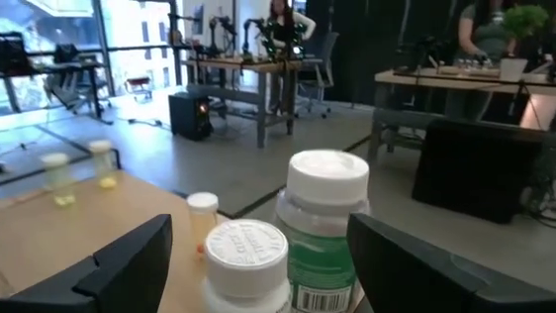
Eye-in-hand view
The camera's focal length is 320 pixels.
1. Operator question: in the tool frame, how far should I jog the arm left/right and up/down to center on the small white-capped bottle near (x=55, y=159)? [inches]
The gripper should go 8.7 in left and 2.3 in down.
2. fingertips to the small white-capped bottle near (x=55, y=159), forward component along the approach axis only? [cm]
25.6 cm more.
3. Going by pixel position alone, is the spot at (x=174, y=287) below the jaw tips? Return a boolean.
True.
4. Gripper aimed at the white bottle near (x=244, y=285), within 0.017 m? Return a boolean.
false
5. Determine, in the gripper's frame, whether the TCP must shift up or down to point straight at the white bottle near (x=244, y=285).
To aim directly at the white bottle near (x=244, y=285), the end effector must shift, in its own frame, down.
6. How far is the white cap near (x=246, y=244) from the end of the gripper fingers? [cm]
Roughly 5.0 cm.
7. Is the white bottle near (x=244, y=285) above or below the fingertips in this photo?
In the photo, the white bottle near (x=244, y=285) is below the fingertips.
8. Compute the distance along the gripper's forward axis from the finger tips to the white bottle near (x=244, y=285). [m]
Close to 0.023 m.
